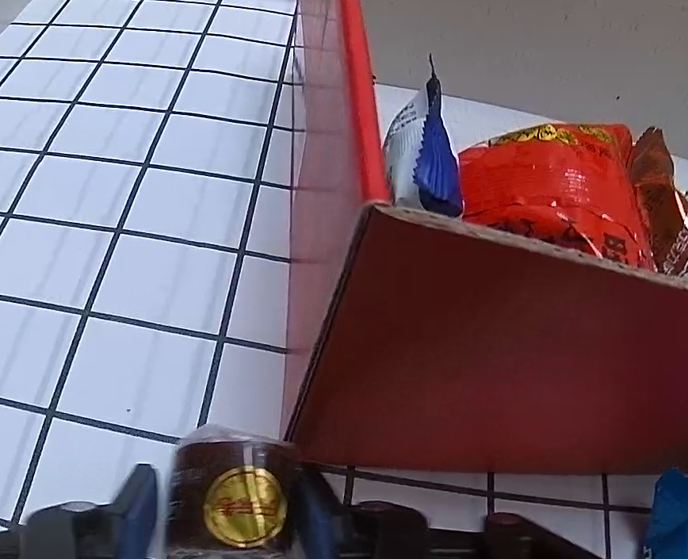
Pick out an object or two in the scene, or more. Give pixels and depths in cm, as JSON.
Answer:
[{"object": "checked tablecloth", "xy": [43, 222], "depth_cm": 20.6}, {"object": "red box", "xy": [550, 388], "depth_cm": 12.8}, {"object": "white-and-blue packet", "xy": [423, 158], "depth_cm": 14.8}, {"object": "red packet", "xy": [550, 190], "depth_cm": 16.5}, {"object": "brown round snack", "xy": [235, 501], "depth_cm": 12.7}]

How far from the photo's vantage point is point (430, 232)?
0.09 meters

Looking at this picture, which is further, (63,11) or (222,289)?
(63,11)

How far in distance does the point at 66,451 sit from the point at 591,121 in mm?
312

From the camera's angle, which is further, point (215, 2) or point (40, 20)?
point (215, 2)

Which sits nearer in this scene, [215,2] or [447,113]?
[447,113]

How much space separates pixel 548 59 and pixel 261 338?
0.705 ft

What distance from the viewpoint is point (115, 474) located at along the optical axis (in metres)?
0.16

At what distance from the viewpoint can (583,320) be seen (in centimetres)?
10.4

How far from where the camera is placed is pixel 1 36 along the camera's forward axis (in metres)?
0.28

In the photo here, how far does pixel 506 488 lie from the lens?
0.18 m

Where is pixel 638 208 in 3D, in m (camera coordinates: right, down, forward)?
(0.099, -0.025, 0.179)

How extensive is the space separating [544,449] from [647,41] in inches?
9.29

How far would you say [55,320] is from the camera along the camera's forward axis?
18.2cm

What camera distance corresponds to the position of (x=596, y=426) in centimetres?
14.9

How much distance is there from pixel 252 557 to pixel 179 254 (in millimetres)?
118

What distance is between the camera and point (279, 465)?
0.442 feet

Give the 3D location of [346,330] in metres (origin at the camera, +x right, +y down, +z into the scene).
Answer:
(0.001, 0.009, 0.111)
